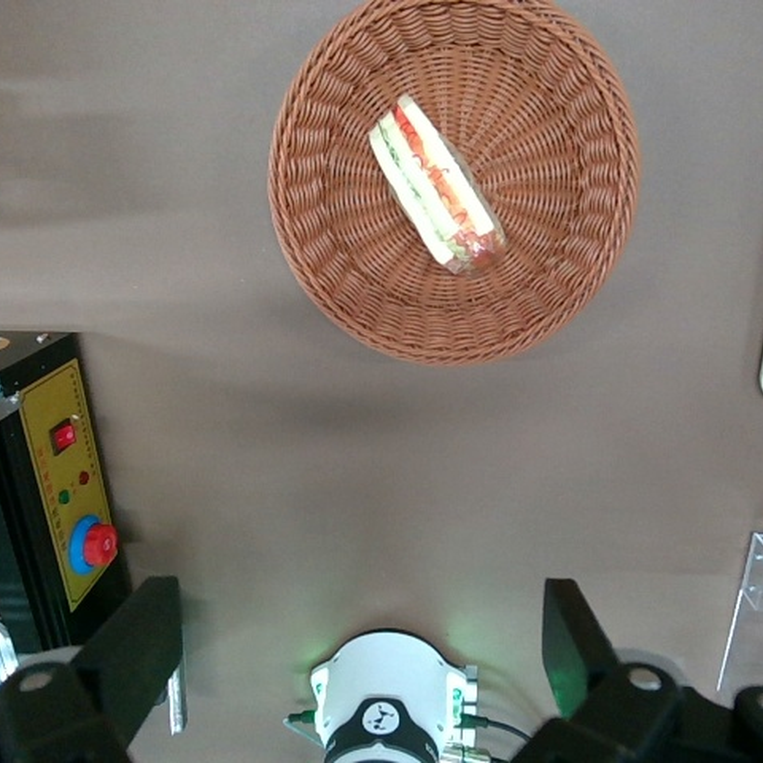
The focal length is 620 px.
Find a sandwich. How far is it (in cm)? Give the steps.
Position in the image: (436, 186)
Opposite edges: (400, 202), (464, 164)
Apparent span = √((464 − 400)² + (202 − 164)²) = 74 px
True span ≈ 5.4 cm
Depth = focal length × true span / apparent span = 620 × 5.4 / 74 = 45.2 cm
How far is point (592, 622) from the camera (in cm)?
12.6
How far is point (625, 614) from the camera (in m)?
0.706
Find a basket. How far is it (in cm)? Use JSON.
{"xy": [552, 272], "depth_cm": 54.7}
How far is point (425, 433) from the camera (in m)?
0.631
